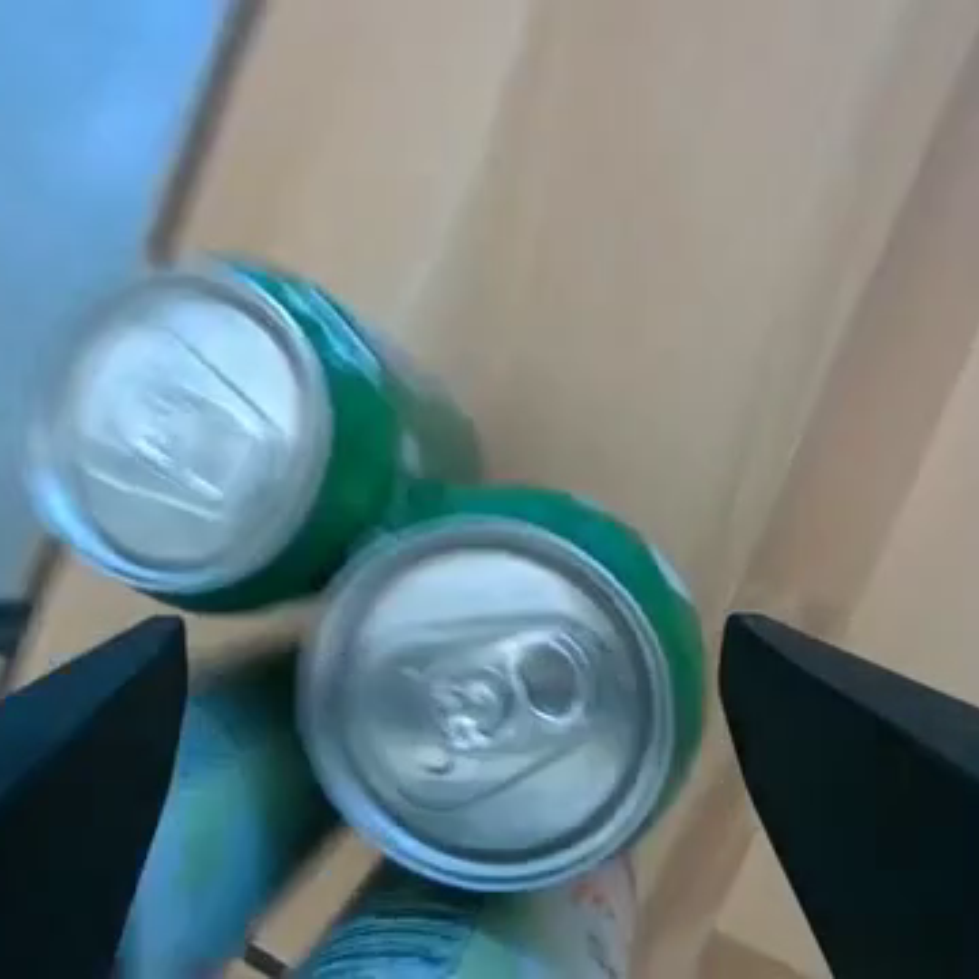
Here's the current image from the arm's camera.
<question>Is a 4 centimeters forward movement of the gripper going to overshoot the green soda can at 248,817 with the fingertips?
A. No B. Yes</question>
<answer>B</answer>
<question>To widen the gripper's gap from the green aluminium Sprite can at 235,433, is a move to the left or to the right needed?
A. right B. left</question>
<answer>A</answer>
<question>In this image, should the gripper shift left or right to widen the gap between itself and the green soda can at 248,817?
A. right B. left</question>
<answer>A</answer>
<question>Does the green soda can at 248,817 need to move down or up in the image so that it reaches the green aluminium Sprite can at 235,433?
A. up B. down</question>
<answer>A</answer>
